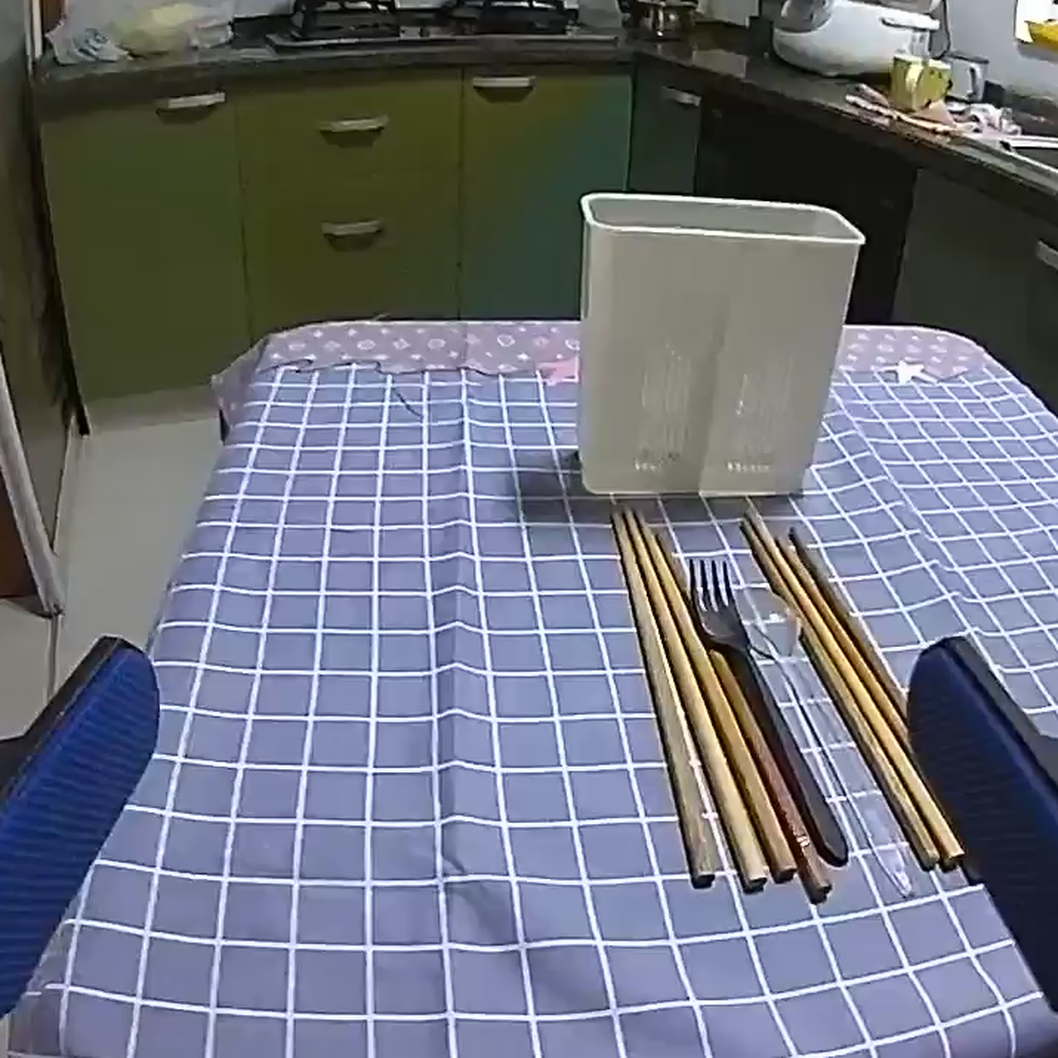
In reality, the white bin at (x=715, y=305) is 14.0 cm wide.
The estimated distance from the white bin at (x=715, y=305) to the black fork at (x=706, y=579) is 14.1 cm.
